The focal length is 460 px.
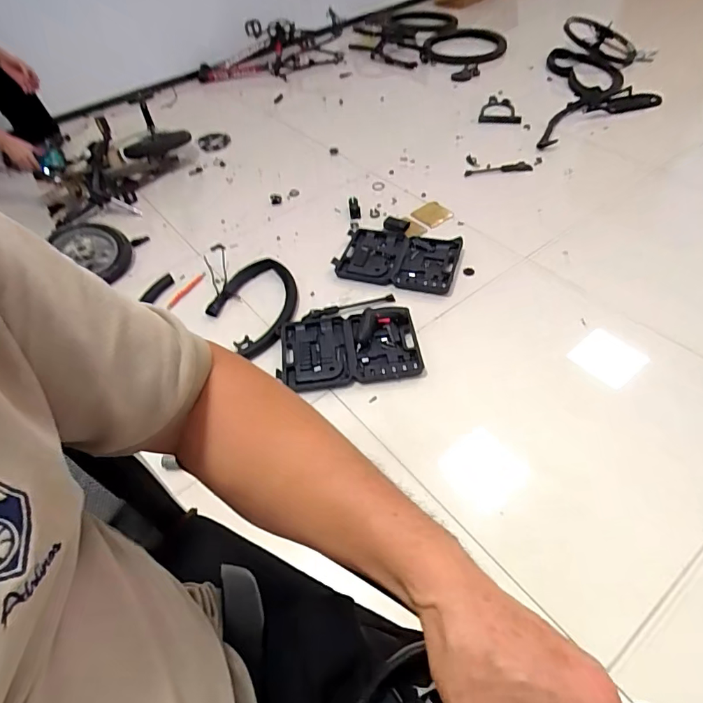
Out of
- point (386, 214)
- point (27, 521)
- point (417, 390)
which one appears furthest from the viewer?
point (386, 214)

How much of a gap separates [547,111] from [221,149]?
1437 millimetres

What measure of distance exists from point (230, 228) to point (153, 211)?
15.11 inches

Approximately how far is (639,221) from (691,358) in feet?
1.820

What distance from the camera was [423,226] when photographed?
5.337 feet

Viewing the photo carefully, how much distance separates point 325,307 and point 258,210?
0.657 metres

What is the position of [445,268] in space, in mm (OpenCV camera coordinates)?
(298, -263, 1469)

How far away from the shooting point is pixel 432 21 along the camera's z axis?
2.234m

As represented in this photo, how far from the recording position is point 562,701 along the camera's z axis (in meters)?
0.218

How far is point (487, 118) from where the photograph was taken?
2041mm

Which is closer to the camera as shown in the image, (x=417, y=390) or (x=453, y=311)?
(x=417, y=390)

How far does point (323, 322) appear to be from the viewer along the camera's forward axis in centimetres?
138.3

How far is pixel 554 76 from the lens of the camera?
209.9 cm

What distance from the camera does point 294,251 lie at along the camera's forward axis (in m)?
1.647

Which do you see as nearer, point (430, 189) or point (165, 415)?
point (165, 415)

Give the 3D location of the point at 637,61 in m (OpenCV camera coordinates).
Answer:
(1.318, -1.335, 2.133)

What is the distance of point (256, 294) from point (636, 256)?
119.5cm

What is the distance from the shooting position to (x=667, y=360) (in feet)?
3.896

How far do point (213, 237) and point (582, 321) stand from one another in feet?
4.244

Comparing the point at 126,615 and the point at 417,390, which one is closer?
the point at 126,615

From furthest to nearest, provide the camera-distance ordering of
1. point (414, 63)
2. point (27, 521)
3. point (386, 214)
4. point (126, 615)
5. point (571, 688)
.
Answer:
point (414, 63), point (386, 214), point (126, 615), point (571, 688), point (27, 521)

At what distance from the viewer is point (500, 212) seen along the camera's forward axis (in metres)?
1.680

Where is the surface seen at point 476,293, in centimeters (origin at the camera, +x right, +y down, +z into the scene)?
(38.3, -17.7, 142.3)
